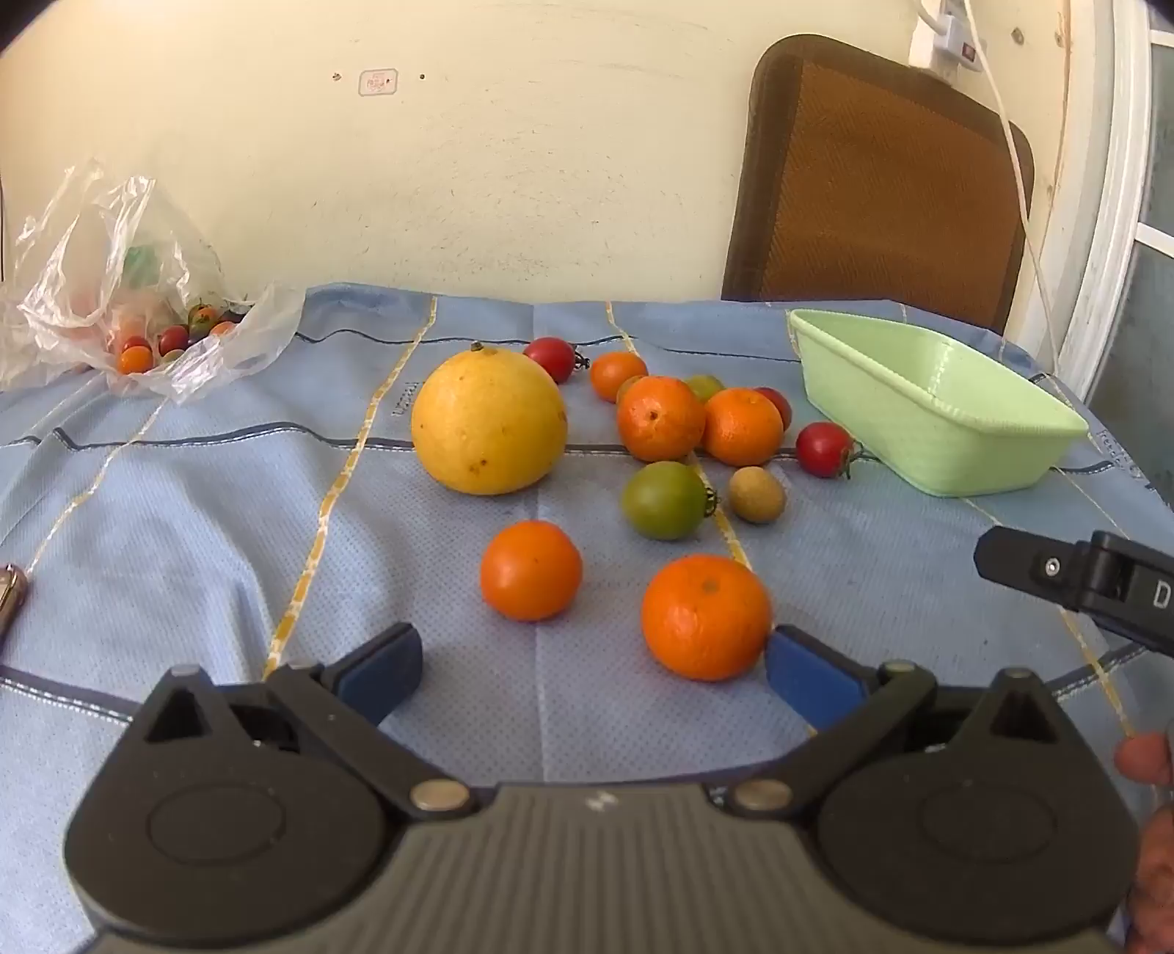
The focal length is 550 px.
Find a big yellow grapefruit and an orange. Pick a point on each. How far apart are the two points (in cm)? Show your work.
Big yellow grapefruit: pixel (486, 415), depth ≈ 19.5 cm
Orange: pixel (706, 610), depth ≈ 14.3 cm
Difference across the image ≈ 9.3 cm
Depth difference = 19.5 − 14.3 = 5.2 cm
Total distance = √(difference across the image² + depth difference²) = √(9.3² + 5.2²) = 10.7 cm
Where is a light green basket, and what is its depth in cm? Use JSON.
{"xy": [952, 419], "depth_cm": 21.5}
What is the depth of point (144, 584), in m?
0.154
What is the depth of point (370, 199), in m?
0.401
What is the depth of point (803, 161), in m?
0.399
